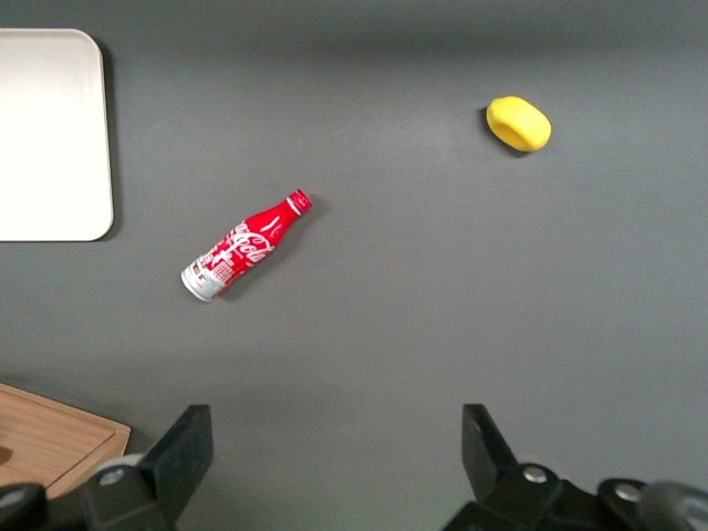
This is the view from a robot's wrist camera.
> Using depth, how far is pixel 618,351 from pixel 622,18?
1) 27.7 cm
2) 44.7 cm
2
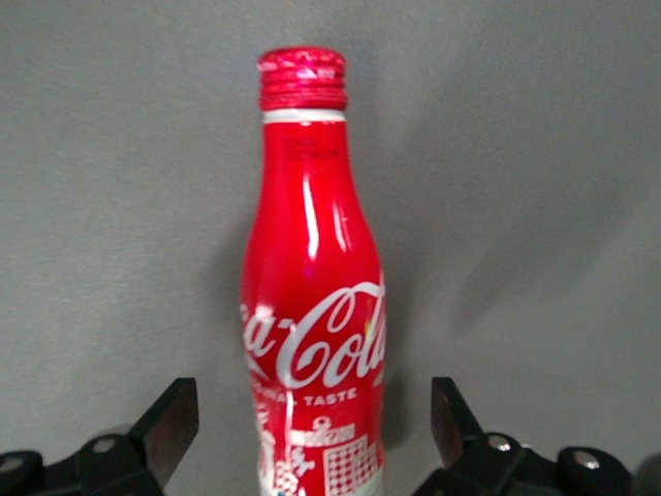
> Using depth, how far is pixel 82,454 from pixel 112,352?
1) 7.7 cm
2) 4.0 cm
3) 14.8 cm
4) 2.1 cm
1
